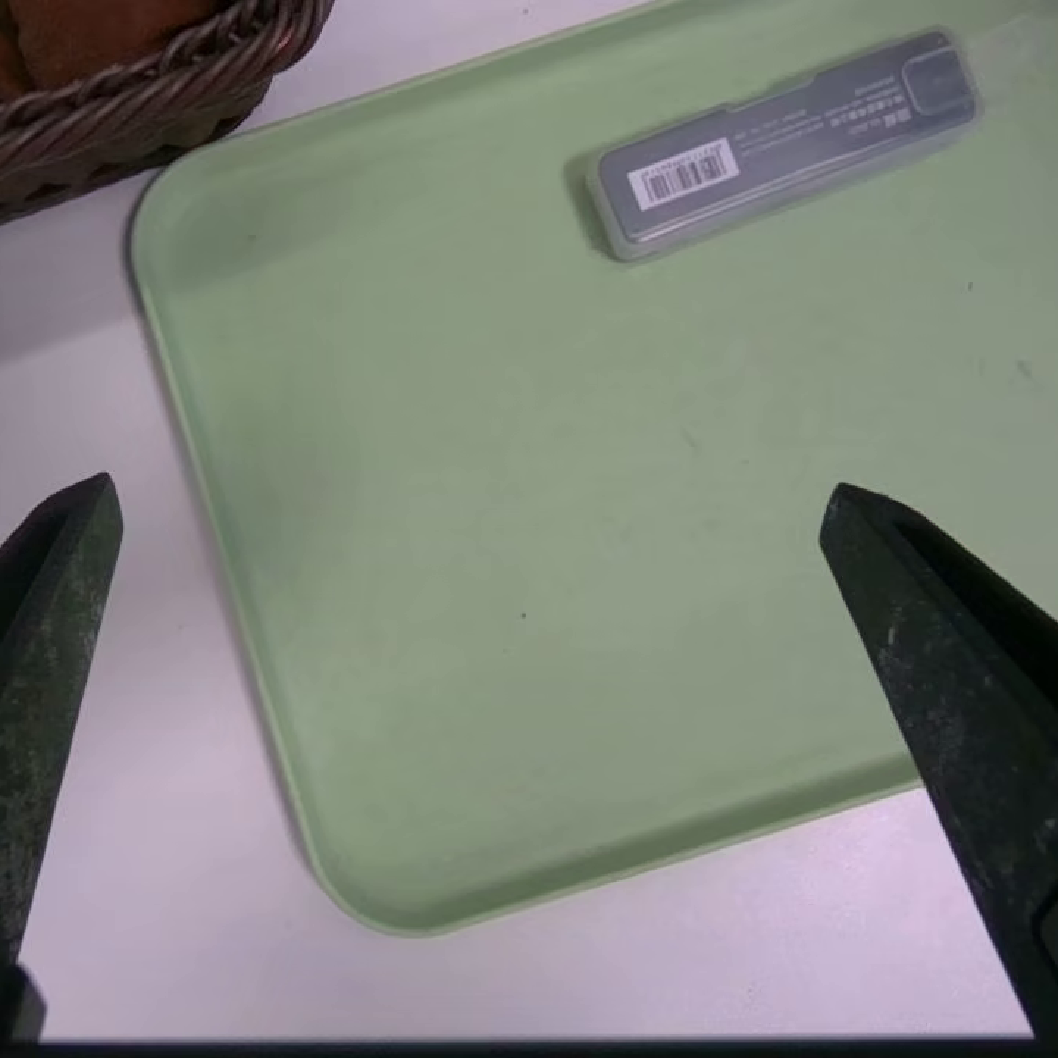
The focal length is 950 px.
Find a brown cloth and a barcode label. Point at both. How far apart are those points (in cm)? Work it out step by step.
Brown cloth: pixel (40, 41), depth ~ 26.4 cm
Barcode label: pixel (694, 171), depth ~ 30.5 cm
Offset in the image plane ~ 19.7 cm
Depth offset = 30.5 - 26.4 = 4.1 cm
Total distance = sqrt(offset in the image plane**2 + depth offset**2) = sqrt(19.7**2 + 4.1**2) = 20.1 cm
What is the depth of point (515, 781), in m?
0.309
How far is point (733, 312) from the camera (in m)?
0.317
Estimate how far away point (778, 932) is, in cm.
30.3
